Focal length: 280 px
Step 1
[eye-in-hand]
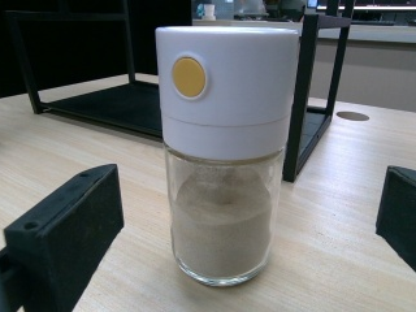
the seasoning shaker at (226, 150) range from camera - 0.109 meters
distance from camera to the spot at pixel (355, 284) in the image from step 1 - 0.155 meters
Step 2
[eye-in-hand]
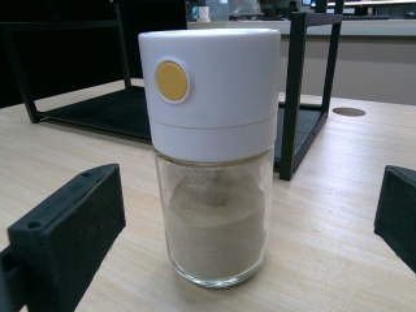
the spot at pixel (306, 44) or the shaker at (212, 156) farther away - The spot at pixel (306, 44)
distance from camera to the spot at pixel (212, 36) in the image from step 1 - 0.092 meters
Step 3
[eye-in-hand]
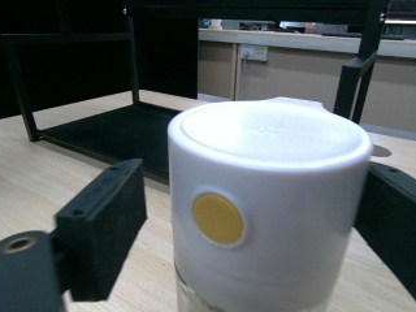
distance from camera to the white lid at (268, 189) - 0.060 meters
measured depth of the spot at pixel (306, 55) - 1.427 meters
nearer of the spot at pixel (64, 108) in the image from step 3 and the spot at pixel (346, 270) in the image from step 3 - The spot at pixel (346, 270) in the image from step 3
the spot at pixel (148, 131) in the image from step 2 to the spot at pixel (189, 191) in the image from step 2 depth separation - 0.229 meters
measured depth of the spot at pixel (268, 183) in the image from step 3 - 0.060 meters
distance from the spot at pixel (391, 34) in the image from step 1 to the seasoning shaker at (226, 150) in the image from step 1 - 1.454 meters
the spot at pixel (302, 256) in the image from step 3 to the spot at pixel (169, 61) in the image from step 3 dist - 1.588 meters
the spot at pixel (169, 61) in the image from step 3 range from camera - 1.546 meters
